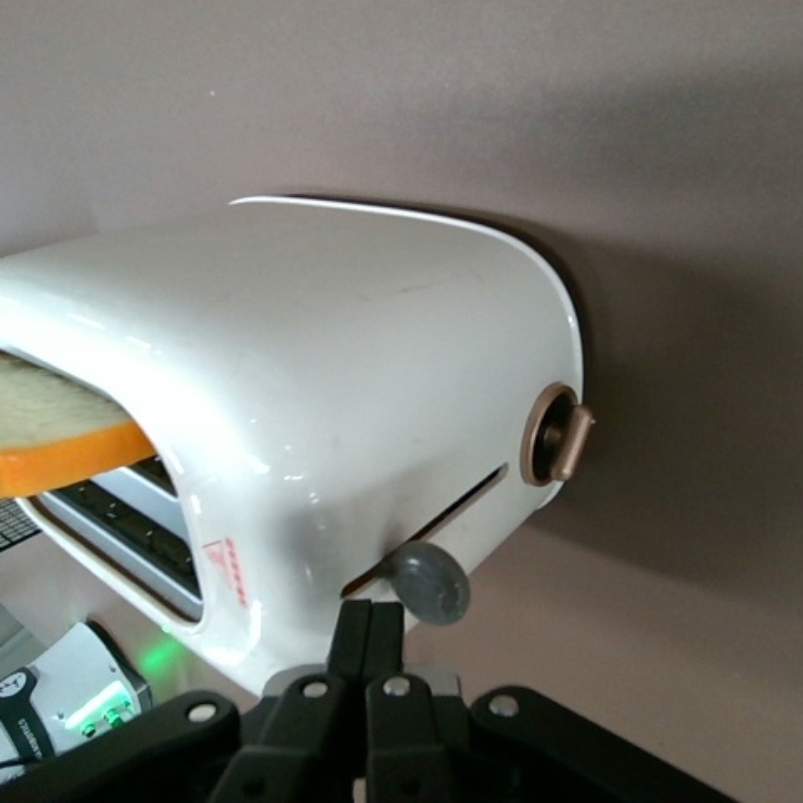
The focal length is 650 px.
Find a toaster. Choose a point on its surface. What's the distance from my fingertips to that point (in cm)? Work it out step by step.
Where the fingertips would meet: at (378, 624), depth ≈ 15.5 cm
Toaster: at (350, 377), depth ≈ 17.3 cm
Ahead = object depth - fingertip depth = 17.3 - 15.5 = 1.8 cm
Right of the fingertips ≈ -0.9 cm
Down from the fingertips ≈ -6.0 cm
Distance = √(ahead² + right² + down²) = √(1.8² + (-0.9)² + (-6.0)²) = 6.3 cm
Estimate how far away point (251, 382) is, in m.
0.16
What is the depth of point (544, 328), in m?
0.23
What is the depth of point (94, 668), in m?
0.90
